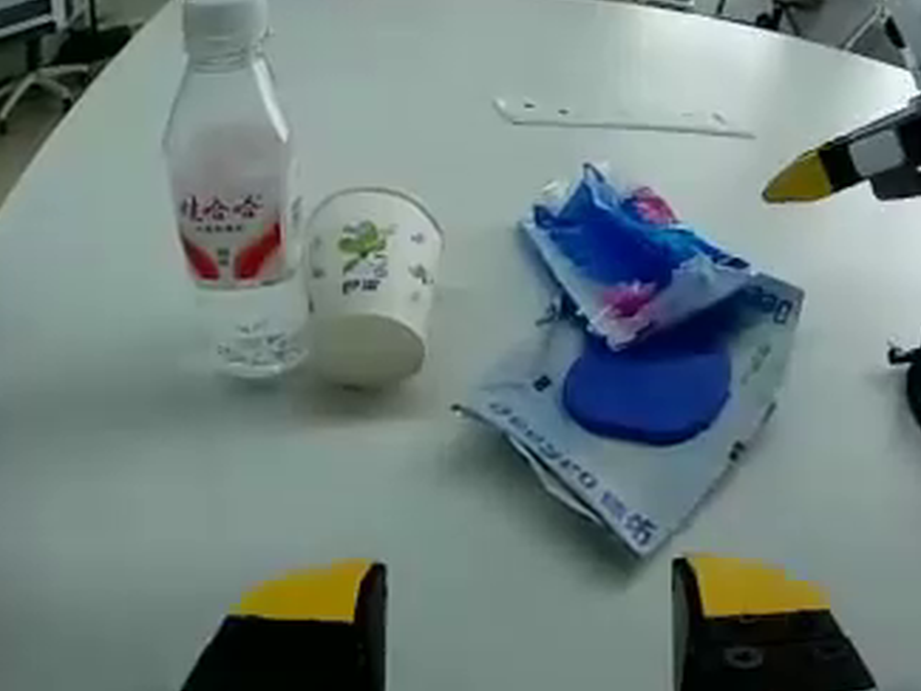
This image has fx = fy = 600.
[request] Does the white power strip fall short of being as far from the camera as the white paper cup?
[reply] No.
[request] A curtain drawn across the picture starting from the right side would cover which first, the white paper cup or the white power strip?
[reply] The white power strip.
[request] If an object sitting exactly at the photo's centre swapped places with the white power strip, which way would that object move, left or right?
[reply] Right.
[request] Left or right: which direction should I push the flat blue-and-white bag at <633, 417> to widen its gap from the photo's centre line?
[reply] Right.
[request] In a frame centered on the blue tissue packet at <622, 253> with image x pointing right, is the x coordinate of the white paper cup positive or negative?
[reply] Negative.
[request] Assuming they are the same real size, which would fill less of this camera's frame, the blue tissue packet at <622, 253> or the white power strip?
[reply] The white power strip.
